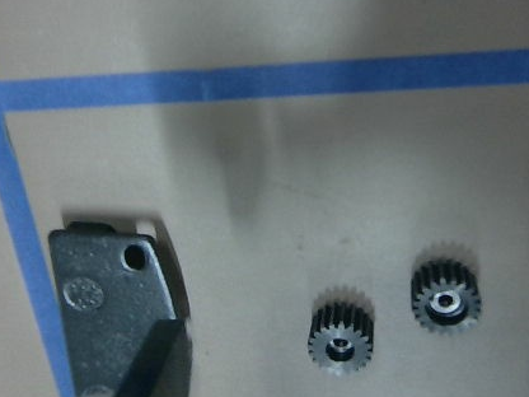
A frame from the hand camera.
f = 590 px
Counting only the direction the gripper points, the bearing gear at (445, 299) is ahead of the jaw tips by 4cm.
